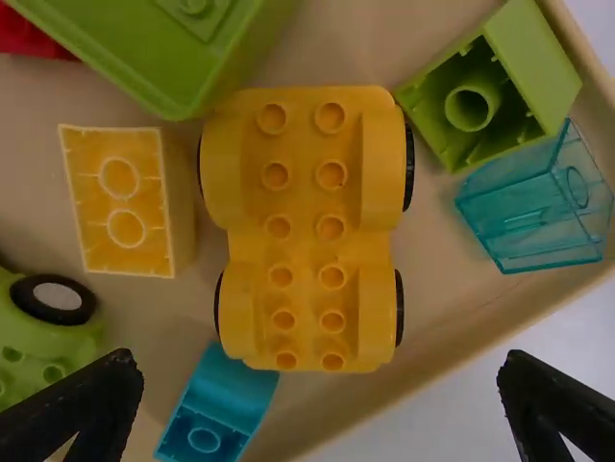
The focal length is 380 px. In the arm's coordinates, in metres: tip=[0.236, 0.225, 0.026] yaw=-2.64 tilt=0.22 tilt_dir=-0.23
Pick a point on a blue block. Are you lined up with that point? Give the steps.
Blue block: pixel (215, 405)
Spot straight below the gripper: (332, 309)
Error right in the image: about -0.045 m
Error up in the image: about -0.045 m
Image right, in the arm's axes = (cos(yaw), sin(yaw)) = (cos(-2.64), sin(-2.64)) = (-0.877, -0.481)
Image up, in the arm's axes = (-sin(yaw), cos(yaw)) = (0.481, -0.877)
Move = error right * image right + error up * image up = -0.045 * (-0.877, -0.481) + (-0.045) * (0.481, -0.877) = (0.018, 0.061) m
Goal = tip + move = (0.236, 0.225) + (0.018, 0.061) = (0.254, 0.286) m
Length of the move = sqrt(0.018^2 + 0.061^2) = 0.064 m
Lined up (within 0.02 m)? 0.064 >= 0.02, so no
